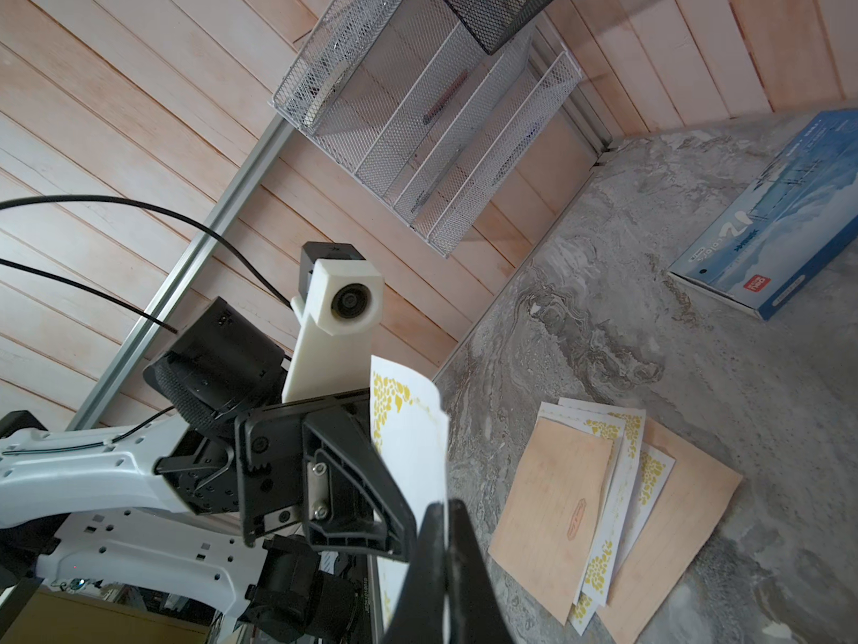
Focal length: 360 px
the stationery paper at column 541, row 540 offset left or right of the jaws (centimetres; positive means right) = +8.6
L/R of the storage box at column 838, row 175 w.r.t. gripper = right
fingertip plane to the stationery paper at column 541, row 540 (centimetres) = 15.3
the storage box axial distance ahead of gripper (centimetres) = 25.0
Aim at the storage box image vertical direction = up
